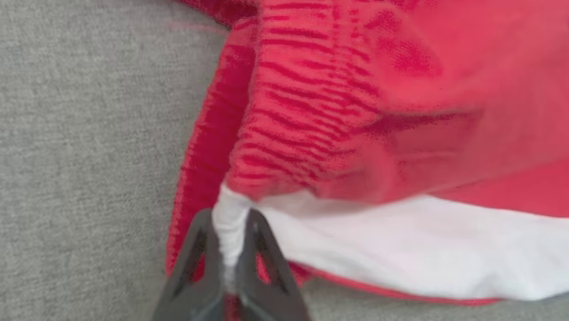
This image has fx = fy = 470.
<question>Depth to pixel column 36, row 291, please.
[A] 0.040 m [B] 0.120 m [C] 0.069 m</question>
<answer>B</answer>
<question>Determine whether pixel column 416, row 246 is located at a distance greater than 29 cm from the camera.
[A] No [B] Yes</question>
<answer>A</answer>
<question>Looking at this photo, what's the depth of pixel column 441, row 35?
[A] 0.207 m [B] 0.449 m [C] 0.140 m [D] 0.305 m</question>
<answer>C</answer>
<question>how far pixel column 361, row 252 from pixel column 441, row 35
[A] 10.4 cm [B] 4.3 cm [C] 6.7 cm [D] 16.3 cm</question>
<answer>C</answer>
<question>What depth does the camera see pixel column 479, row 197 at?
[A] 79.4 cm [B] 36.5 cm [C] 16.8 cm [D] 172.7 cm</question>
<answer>C</answer>
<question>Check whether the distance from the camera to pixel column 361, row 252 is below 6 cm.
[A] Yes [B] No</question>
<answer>B</answer>
